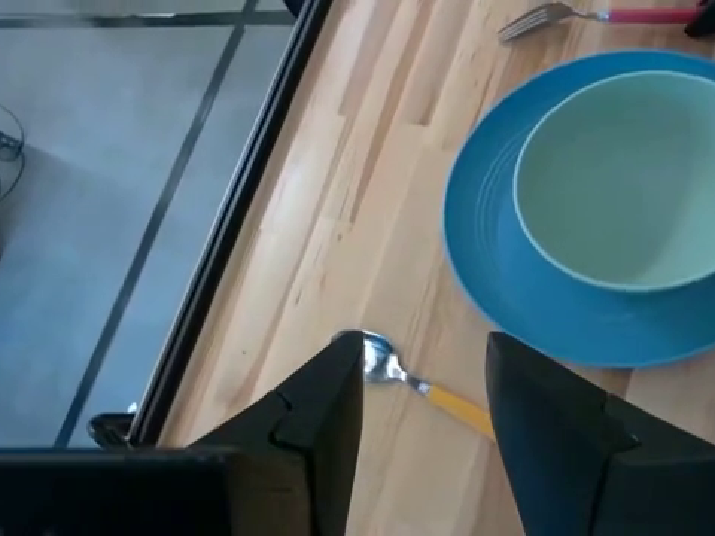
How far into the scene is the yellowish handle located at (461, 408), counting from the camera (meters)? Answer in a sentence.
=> The camera is 0.37 m from the yellowish handle located at (461, 408).
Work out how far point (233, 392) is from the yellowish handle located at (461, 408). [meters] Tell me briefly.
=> Around 0.23 m.
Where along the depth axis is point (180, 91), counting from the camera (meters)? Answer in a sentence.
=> I'd say 2.29 m.
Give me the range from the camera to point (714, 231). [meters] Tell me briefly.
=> Depth: 0.29 m.
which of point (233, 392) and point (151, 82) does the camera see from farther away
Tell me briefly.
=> Point (151, 82).
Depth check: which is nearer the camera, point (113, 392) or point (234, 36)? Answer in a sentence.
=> Point (113, 392) is nearer the lens.
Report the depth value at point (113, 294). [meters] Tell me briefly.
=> Somewhere near 2.10 m.
